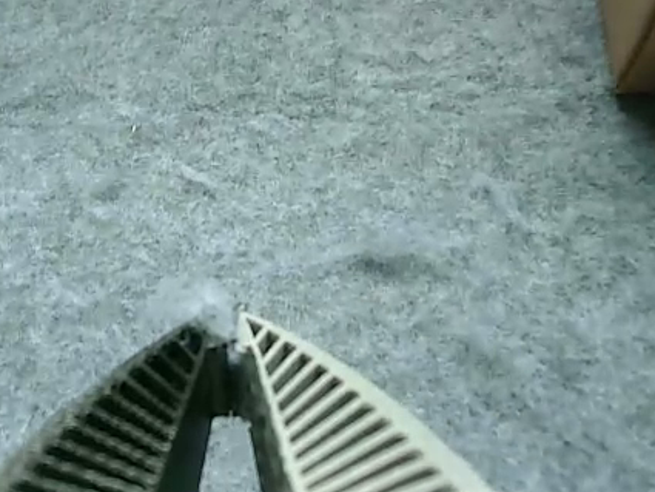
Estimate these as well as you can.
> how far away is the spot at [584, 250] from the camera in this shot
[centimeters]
About 17.3 centimeters.
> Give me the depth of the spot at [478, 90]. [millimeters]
About 193 millimeters.
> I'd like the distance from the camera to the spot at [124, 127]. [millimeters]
About 202 millimeters.
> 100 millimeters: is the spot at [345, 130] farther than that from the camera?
Yes.
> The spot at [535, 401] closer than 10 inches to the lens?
Yes.
